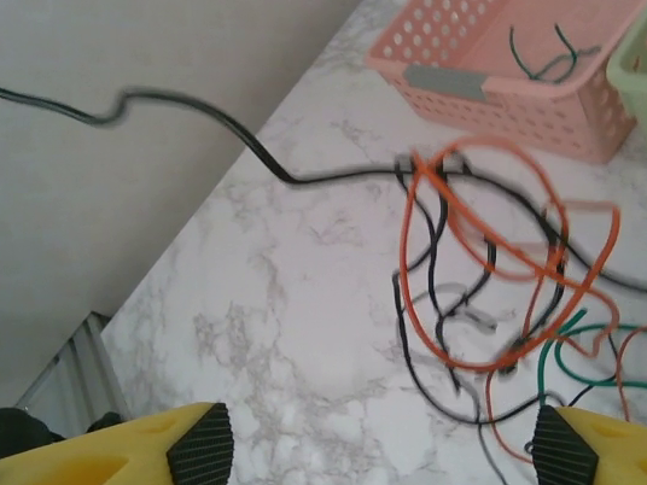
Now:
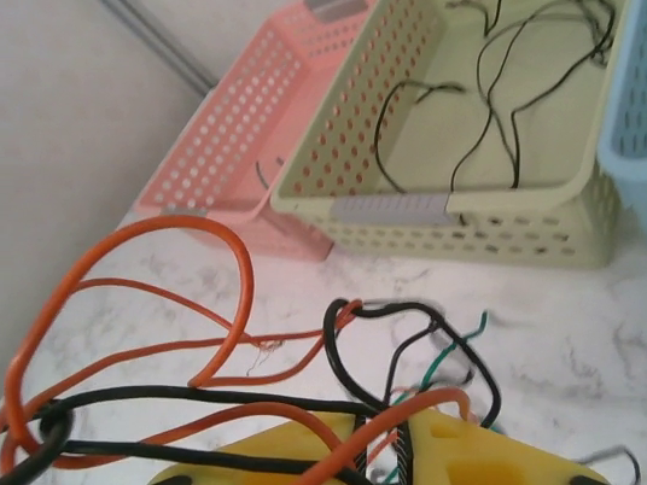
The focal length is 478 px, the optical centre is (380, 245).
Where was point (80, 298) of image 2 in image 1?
hidden
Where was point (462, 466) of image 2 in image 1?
on the gripper
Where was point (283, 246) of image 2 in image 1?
[559, 137]
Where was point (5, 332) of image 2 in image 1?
[183, 170]
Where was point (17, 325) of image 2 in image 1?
[194, 165]
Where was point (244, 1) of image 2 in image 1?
out of view
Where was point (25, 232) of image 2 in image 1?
[211, 71]
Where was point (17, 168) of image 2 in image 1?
out of view
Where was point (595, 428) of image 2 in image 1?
out of view
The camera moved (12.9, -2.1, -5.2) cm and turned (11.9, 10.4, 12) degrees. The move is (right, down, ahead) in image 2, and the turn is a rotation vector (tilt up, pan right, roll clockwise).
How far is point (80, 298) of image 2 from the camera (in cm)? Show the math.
Match in image 1: hidden, so can't triangulate
Estimated depth ≈ 63.5 cm
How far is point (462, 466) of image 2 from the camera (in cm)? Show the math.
Match in image 1: it moves with the camera, so can't triangulate
Estimated depth ≈ 7.0 cm
